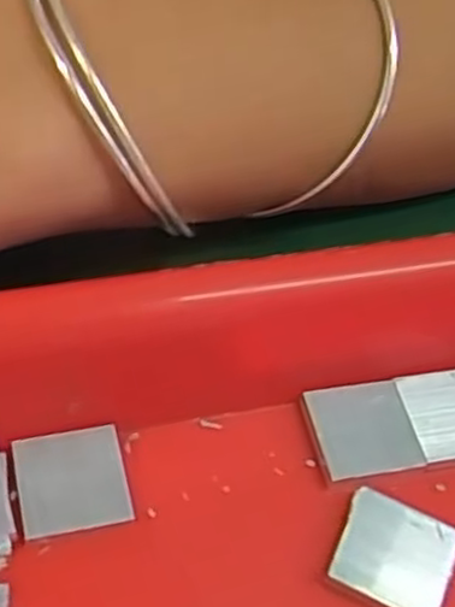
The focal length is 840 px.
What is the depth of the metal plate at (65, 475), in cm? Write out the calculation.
Edge pixels: (17, 491), (124, 471)
Actual size ≈ 2.1 cm
Size in pixels = √((124 − 17)² + (491 − 471)²) = 109 px
Depth = focal length × actual size / size in pixels = 840 × 2.1 / 109 = 16.2 cm
